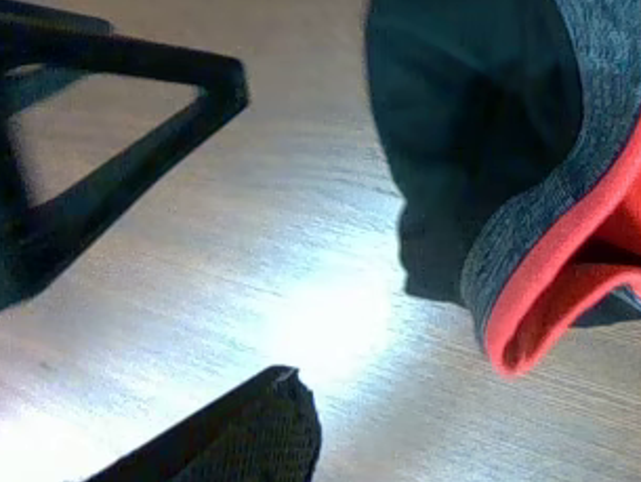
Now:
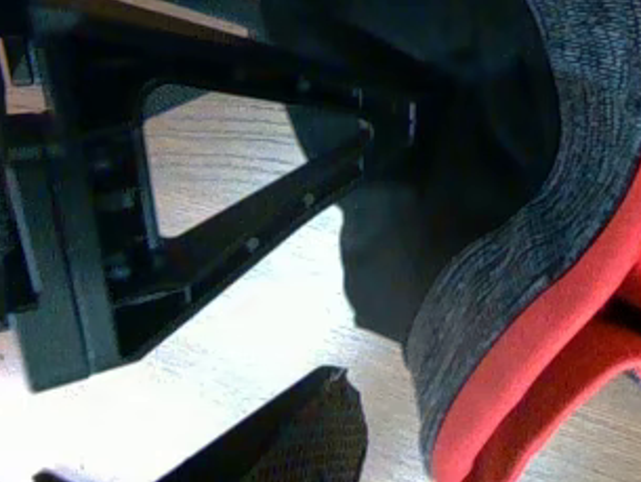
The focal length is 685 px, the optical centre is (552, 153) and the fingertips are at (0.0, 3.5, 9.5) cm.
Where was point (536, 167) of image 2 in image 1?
[564, 144]
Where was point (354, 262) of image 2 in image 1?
[410, 234]
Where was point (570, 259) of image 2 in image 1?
[590, 185]
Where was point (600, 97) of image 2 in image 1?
[612, 83]
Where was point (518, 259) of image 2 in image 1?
[550, 194]
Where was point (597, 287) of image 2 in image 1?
[610, 198]
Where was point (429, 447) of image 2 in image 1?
[483, 324]
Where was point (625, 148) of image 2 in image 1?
[628, 111]
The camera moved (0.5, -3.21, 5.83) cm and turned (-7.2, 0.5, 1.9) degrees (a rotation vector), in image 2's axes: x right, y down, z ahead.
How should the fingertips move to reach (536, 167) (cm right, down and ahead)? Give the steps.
Match in image 1: (564, 144)
Lens distortion: small
Corrected for the turn = (564, 144) rotated by (7.2, -0.5, -1.9) degrees = (556, 57)
Disparity in y = 57 - 167 = -110 px
Pixels from centre = 57 - 153 = -96 px
Depth = (focal length * move down - pixels from centre * move ahead) / disparity = (685 * (-3.21) - (-96) * 5.83) / (-110) = (-2198.85 - (-559.68)) / (-110) = -1639.17 / (-110) = 14.9 cm
Right of the camera = (x - centre x) * depth / focal length = (536 - 552) * 14.9 / 685 = -0.3 cm
Down from the camera = (y - centre y) * depth / focal length = (167 - 153) * 14.9 / 685 = 0.3 cm
From the fingertips = (right, down, depth) - fingertips = (-0.3, 0.3, 14.9) - (0.0, 3.5, 9.5) = (-0.3, -3.2, 5.4) cm
Between the fingers? no
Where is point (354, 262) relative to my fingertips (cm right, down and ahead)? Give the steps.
Match in image 1: (410, 234)
Lens distortion: small
Corrected for the turn = (410, 234) rotated by (7.2, -0.5, -1.9) degrees = (406, 152)
Disparity in y = 152 - 262 = -110 px
Pixels from centre = 152 - 153 = -1 px
Depth = (focal length * move down - pixels from centre * move ahead) / disparity = (685 * (-3.21) - (-1) * 5.83) / (-110) = (-2198.85 - (-5.83)) / (-110) = -2193.02 / (-110) = 19.9 cm
Right of the camera = (x - centre x) * depth / focal length = (354 - 552) * 19.9 / 685 = -5.8 cm
Down from the camera = (y - centre y) * depth / focal length = (262 - 153) * 19.9 / 685 = 3.2 cm
From the fingertips = (right, down, depth) - fingertips = (-5.8, 3.2, 19.9) - (0.0, 3.5, 9.5) = (-5.8, -0.3, 10.4) cm
Between the fingers? no
